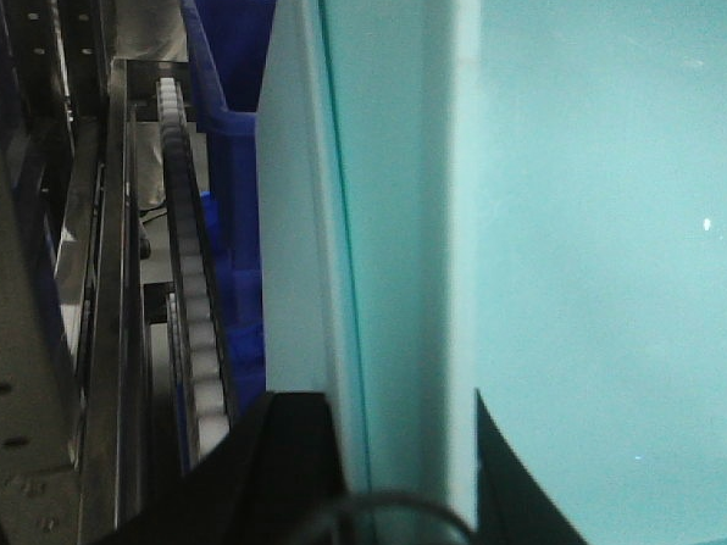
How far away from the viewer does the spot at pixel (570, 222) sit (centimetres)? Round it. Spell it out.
twenty centimetres
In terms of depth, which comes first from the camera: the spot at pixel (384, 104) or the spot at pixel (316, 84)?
the spot at pixel (384, 104)
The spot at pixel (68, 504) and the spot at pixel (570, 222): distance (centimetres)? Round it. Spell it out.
thirty-three centimetres
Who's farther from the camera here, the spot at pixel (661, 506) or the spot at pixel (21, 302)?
the spot at pixel (21, 302)
